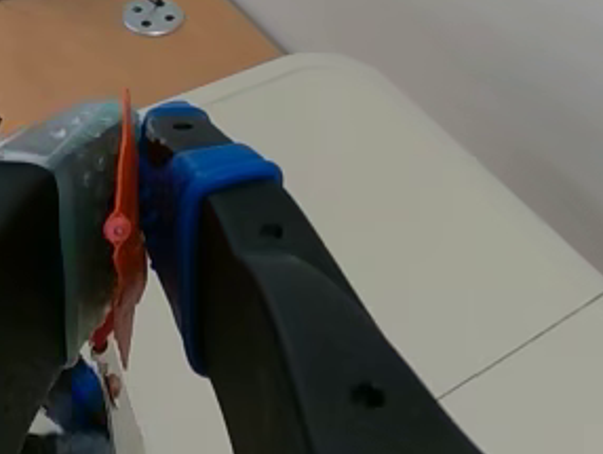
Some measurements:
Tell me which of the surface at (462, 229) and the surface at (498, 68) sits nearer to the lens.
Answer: The surface at (462, 229).
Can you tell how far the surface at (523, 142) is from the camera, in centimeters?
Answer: 74.6 centimetres, roughly.
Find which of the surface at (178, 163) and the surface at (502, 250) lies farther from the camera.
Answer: The surface at (502, 250), by depth.
